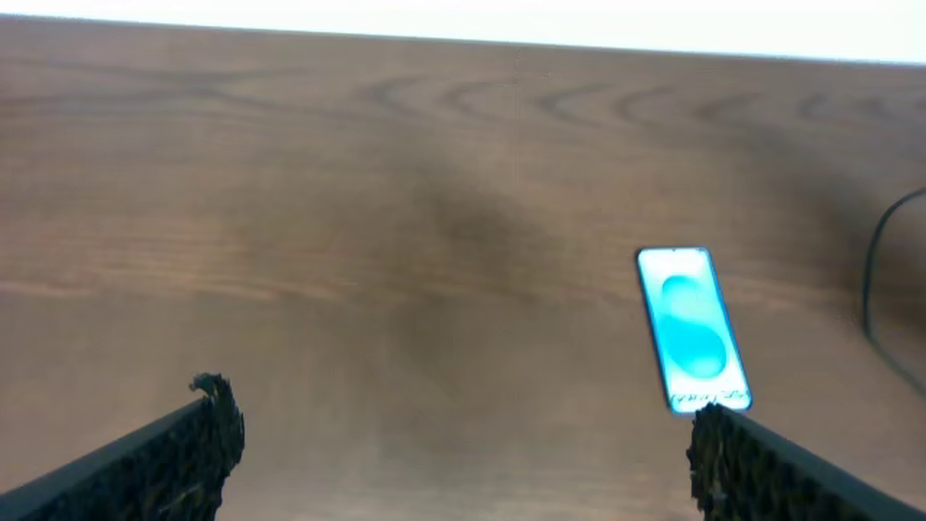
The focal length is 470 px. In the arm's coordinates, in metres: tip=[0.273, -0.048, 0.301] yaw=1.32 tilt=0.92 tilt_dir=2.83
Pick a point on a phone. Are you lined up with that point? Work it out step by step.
Phone: pixel (689, 320)
Where the gripper would land if it went straight down: (430, 478)
Offset right in the picture ≈ 0.236 m
Offset up in the picture ≈ 0.138 m
Picture right, in the arm's axes = (cos(yaw), sin(yaw)) = (cos(1.32), sin(1.32)) = (0.248, 0.969)
Picture up, in the arm's axes = (-sin(yaw), cos(yaw)) = (-0.969, 0.248)
Move = offset right × picture right + offset up × picture up = 0.236 × (0.248, 0.969) + 0.138 × (-0.969, 0.248) = (-0.075, 0.263) m
Goal = tip + move = (0.273, -0.048) + (-0.075, 0.263) = (0.198, 0.215) m
Distance to move = √((-0.075)² + 0.263²) = 0.273 m
Lined up (within 0.02 m)? 0.273 ≥ 0.02, so no
